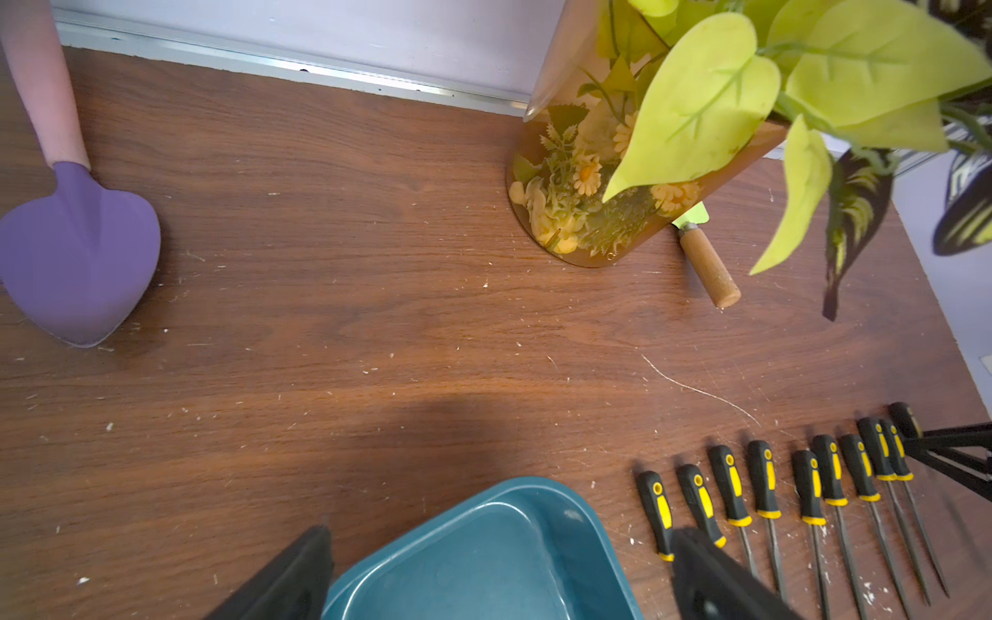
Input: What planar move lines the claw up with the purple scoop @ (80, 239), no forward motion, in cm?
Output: left by 24.5 / up by 4.3
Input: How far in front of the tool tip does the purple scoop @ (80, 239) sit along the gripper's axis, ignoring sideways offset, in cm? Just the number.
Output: 14.5
